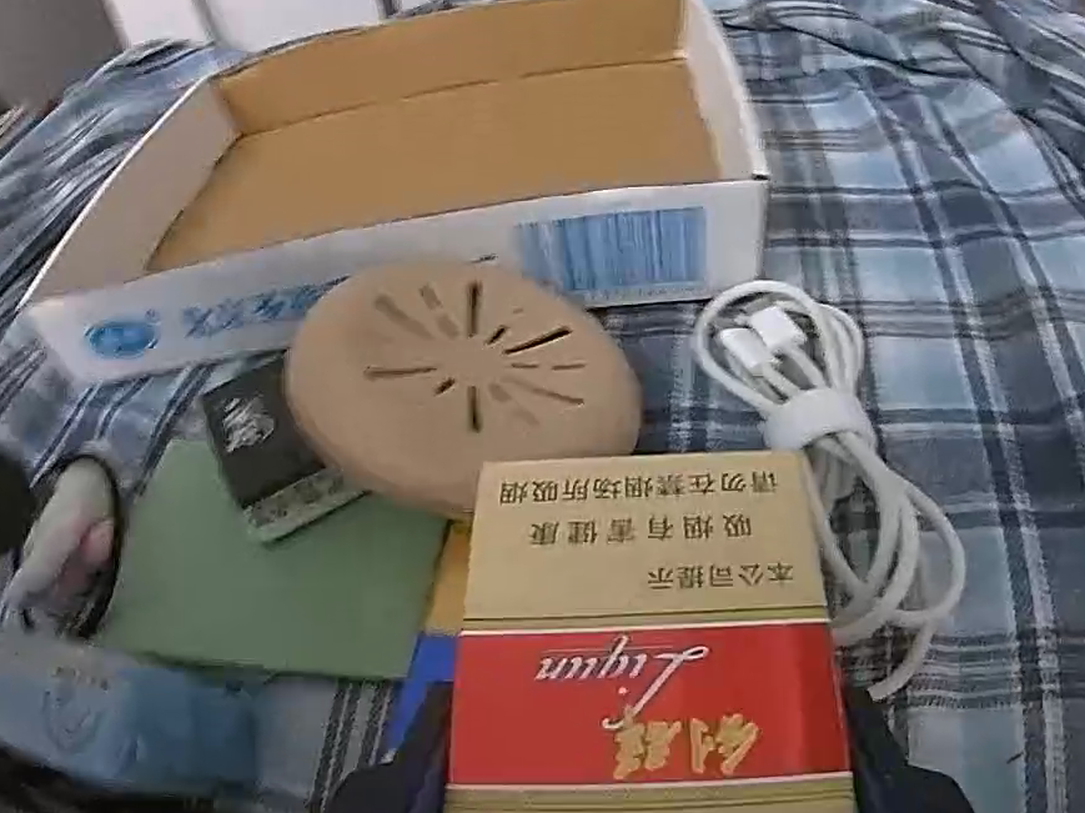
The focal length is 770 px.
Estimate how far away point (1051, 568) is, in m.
0.155
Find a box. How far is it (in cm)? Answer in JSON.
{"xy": [653, 804], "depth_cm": 9.2}
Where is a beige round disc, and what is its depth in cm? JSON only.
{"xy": [425, 370], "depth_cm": 15.9}
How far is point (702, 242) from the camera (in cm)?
19.4
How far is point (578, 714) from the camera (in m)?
0.101
